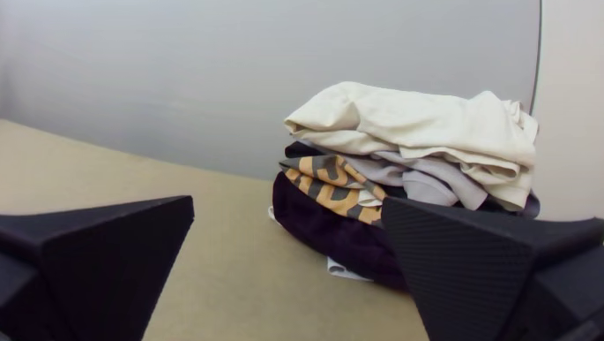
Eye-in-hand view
Can you tell me which is farther away, the spot at 341,266 or the spot at 452,197? -> The spot at 341,266
Can you tell me which is farther away, the spot at 89,141 or the spot at 449,179? -> The spot at 89,141
Checking: how far is the spot at 332,297 from my camera right now? -> About 11.6 inches
is the spot at 485,102 further away than 7 inches from cam
True or false? -> True
So how far away from us is the spot at 199,272 in this picture? -> About 11.7 inches
The spot at 485,102 is how far from the spot at 449,179? -> About 3.9 inches
